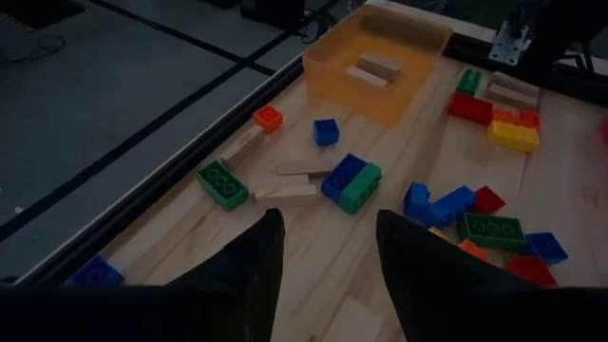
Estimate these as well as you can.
Which direction, left or right, is a sideways-moving arm going if it passes over the small blue brick located at column 326, row 131 before the green brick located at column 218, row 180? left
Which side of the green brick located at column 218, row 180 needs a block so the teal brick located at column 362, row 186 can't slide sideways into it, left or right, from the camera's view? right
